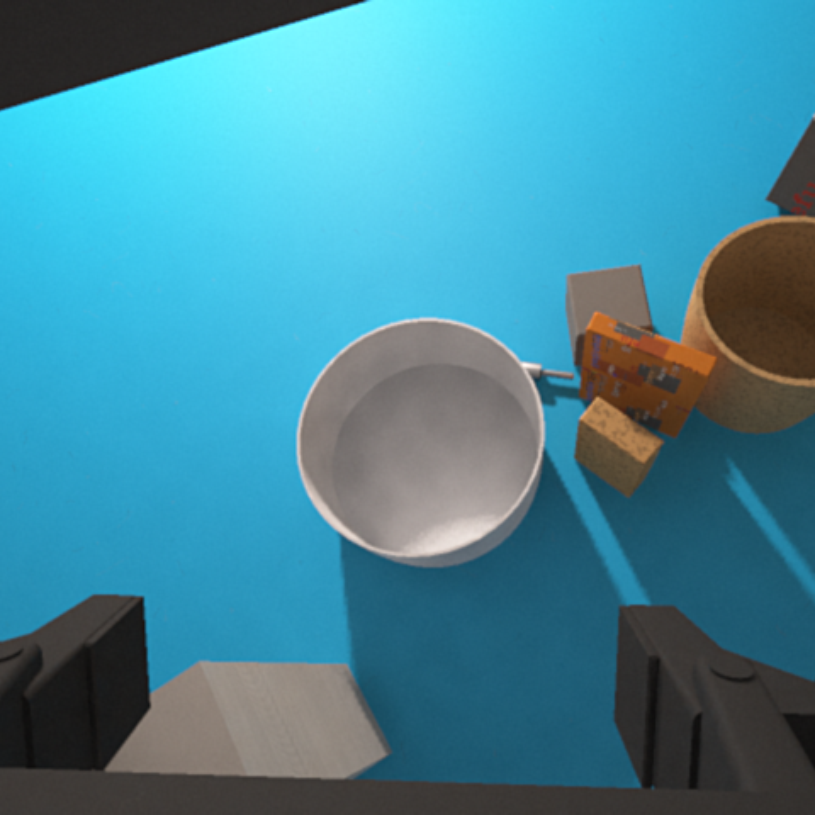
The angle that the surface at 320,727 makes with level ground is 90 deg.
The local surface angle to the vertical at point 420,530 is 90 deg.
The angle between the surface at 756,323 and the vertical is 90 deg.
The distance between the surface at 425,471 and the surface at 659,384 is 5 in.
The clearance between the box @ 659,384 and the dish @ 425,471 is 1 in.
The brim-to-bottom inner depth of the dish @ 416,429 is 2 in.
